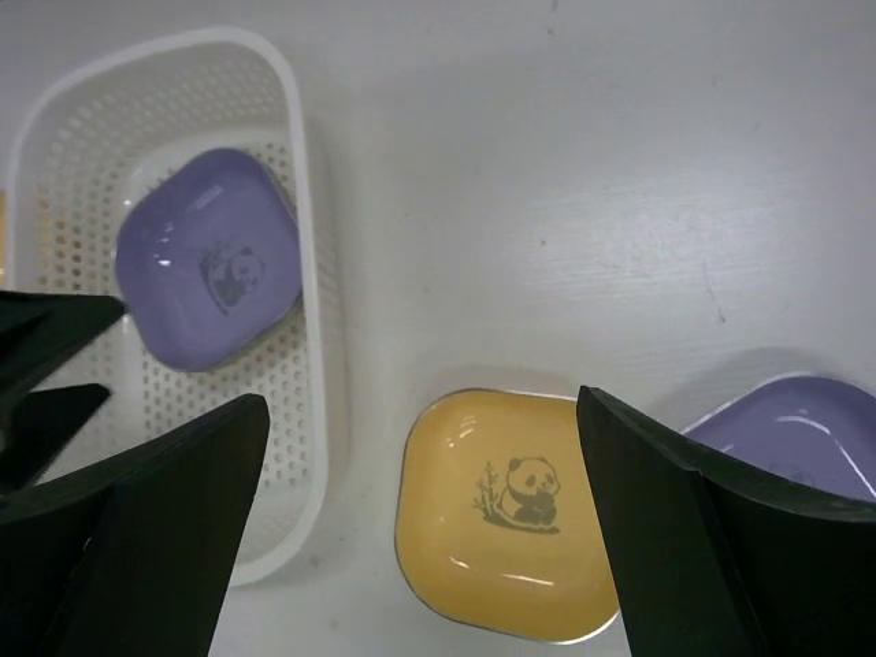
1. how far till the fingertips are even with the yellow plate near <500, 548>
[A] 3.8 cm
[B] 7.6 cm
[A]
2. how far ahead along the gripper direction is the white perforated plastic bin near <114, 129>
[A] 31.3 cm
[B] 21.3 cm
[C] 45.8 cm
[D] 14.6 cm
[A]
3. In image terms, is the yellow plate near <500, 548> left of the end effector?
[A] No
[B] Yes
[A]
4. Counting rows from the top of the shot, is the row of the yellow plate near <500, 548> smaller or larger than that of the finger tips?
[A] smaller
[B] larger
[B]
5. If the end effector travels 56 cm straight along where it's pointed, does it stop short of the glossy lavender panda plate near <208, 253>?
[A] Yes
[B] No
[B]
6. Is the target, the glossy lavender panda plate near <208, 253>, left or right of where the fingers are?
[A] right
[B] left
[B]
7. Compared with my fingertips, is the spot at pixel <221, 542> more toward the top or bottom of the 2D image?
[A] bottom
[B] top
[A]
